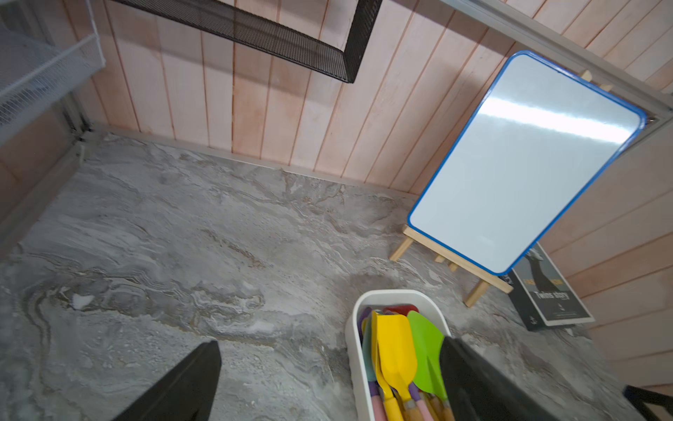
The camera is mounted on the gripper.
Forward distance along the gripper's pointing direction, fingertips to the yellow blade seen at <398, 361>?
~5.9 inches.
Is the white storage box seen at <377, 299> positioned less than 20 inches from the arm's fingertips? Yes or no?
Yes.
Q: in the gripper's frame, how should the end effector translate to align with the yellow blade seen at <398, 361>?
Right: 3.8 inches, then down: 9.4 inches.
